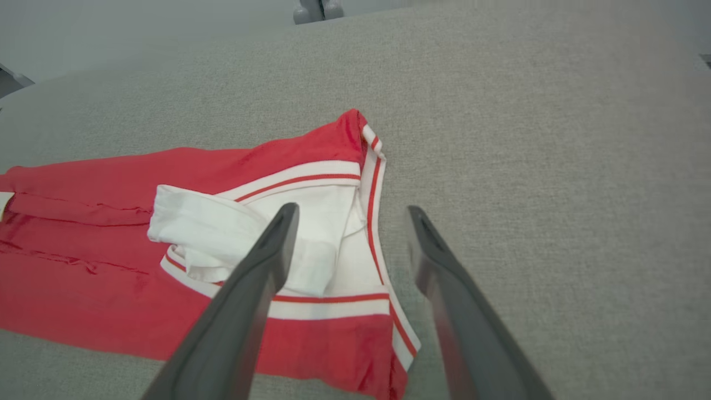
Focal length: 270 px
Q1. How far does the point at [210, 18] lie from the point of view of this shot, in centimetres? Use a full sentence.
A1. The point at [210, 18] lies at roughly 61 centimetres from the camera.

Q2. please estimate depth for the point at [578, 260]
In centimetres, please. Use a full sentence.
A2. The point at [578, 260] lies at roughly 16 centimetres from the camera.

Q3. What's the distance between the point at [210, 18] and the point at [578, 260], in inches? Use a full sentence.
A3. From the point at [210, 18] to the point at [578, 260] it is 31 inches.

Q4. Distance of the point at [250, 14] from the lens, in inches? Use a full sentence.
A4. The depth of the point at [250, 14] is 24 inches.

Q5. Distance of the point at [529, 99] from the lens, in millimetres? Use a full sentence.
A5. In camera coordinates, the point at [529, 99] has a depth of 216 millimetres.

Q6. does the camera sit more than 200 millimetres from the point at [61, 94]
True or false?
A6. true

